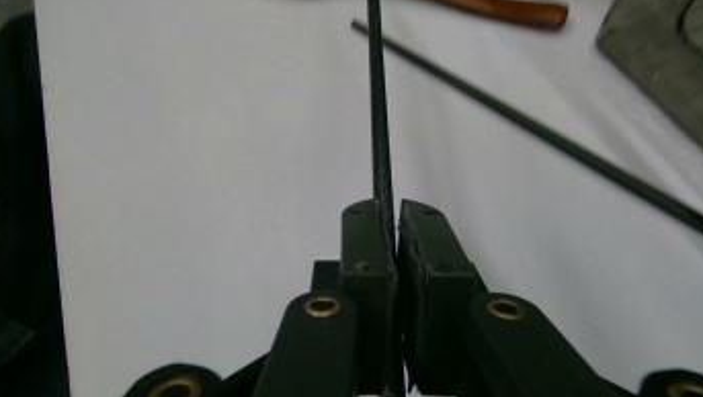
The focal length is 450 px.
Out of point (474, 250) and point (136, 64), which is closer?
point (474, 250)

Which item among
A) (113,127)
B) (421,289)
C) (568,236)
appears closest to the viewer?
(421,289)

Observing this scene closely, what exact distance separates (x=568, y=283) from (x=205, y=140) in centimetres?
16.5

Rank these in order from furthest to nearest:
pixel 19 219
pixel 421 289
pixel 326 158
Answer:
pixel 19 219 > pixel 326 158 > pixel 421 289

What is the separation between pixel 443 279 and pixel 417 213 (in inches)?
0.96

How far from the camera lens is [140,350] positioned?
0.164 m

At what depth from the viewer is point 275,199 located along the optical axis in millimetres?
189

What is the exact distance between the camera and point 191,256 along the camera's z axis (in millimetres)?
181

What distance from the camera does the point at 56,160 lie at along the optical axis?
0.213 meters

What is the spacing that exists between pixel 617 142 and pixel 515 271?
0.073 metres

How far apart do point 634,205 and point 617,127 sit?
0.121ft

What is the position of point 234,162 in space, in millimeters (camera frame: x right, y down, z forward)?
(-53, -16, 201)

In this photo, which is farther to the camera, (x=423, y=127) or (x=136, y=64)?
(x=136, y=64)

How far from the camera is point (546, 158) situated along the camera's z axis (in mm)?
185

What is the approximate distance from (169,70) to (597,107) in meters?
0.209

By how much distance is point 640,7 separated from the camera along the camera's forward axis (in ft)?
0.591

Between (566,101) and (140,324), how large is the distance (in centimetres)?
20.1

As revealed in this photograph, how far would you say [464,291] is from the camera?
0.245 feet

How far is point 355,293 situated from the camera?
0.076m

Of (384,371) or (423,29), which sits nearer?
(384,371)

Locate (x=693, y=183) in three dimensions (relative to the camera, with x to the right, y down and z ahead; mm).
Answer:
(132, -6, 173)

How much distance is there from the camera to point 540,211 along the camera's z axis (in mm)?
174

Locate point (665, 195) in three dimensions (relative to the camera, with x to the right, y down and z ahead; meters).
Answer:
(0.120, -0.001, 0.171)
